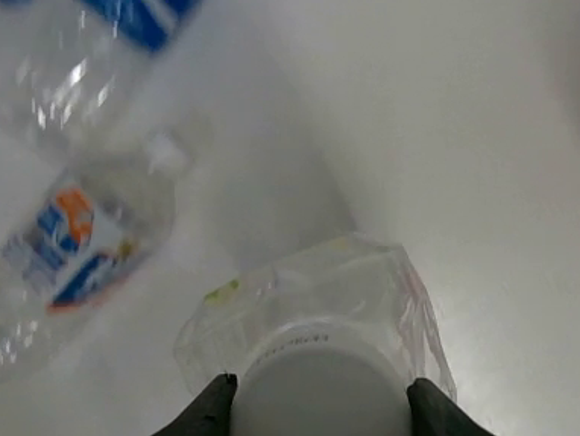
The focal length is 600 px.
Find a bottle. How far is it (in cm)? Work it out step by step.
Pixel: (105, 214)
Endpoints: (34, 212), (114, 286)
Span in the image = sqrt((114 - 34)**2 + (286 - 212)**2) = 109 px
Physical span ~ 6.6 cm
Depth = focal length * physical span / span in the image = 600 * 6.6 / 109 = 36.3 cm
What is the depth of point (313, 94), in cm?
41.0
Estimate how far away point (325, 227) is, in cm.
41.3
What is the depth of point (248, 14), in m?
0.410
